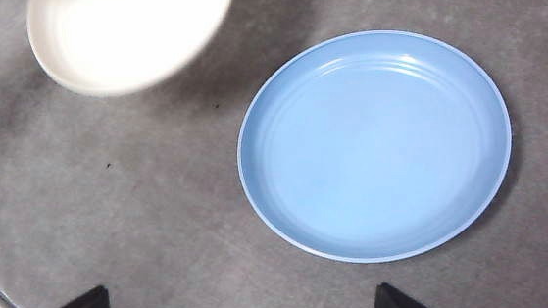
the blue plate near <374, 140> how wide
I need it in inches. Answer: 8
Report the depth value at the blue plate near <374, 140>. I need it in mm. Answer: 357
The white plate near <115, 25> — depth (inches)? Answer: 15
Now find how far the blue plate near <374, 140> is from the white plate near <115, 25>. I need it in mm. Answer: 241
